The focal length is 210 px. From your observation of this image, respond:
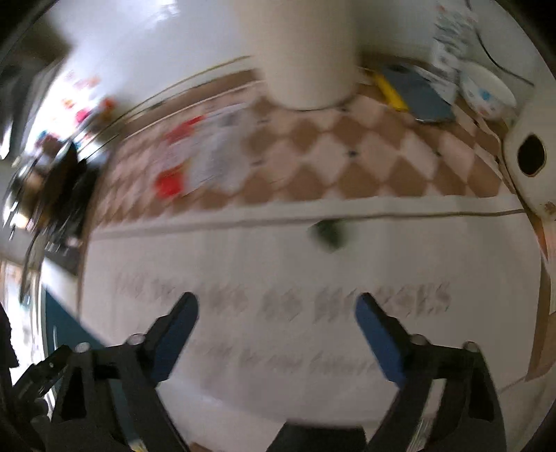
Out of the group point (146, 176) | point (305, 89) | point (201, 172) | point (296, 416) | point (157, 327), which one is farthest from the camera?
point (146, 176)

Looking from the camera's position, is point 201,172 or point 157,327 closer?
point 157,327

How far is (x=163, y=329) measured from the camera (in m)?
0.075

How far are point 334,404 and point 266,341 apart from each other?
0.330ft

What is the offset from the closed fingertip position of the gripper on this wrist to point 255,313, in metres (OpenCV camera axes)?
(-0.023, 0.042, 0.082)

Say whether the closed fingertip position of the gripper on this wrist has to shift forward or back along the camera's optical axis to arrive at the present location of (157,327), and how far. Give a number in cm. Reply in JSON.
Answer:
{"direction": "back", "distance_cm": 5.3}

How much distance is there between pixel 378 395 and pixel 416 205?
0.197 m

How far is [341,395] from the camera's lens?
164 millimetres

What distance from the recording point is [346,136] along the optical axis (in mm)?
236

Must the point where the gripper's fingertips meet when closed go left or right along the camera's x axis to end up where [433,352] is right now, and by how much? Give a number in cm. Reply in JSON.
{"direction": "right", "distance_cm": 5.8}

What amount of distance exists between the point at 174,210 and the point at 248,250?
0.450 feet

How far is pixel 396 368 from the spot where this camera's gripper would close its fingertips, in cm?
8.2

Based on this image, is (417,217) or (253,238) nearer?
(417,217)

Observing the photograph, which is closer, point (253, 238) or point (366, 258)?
point (366, 258)

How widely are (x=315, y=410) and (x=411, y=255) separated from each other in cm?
18.6

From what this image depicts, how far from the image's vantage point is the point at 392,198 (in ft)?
0.653

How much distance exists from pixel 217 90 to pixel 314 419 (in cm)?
53.4

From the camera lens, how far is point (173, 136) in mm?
342

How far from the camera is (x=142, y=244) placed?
29.1 centimetres

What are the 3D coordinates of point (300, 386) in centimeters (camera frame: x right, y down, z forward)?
(2.3, 15.2, 17.9)

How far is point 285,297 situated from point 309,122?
0.723 feet

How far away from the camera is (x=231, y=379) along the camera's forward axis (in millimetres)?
200

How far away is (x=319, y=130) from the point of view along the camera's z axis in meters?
0.250

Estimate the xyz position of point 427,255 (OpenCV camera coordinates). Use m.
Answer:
(0.147, 0.019, 0.173)

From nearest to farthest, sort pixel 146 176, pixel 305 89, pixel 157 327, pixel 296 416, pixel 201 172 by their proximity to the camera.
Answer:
pixel 157 327 → pixel 296 416 → pixel 305 89 → pixel 201 172 → pixel 146 176

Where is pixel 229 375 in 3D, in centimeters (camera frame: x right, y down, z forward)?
(-5.4, 15.7, 20.2)

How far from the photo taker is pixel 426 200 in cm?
18.5
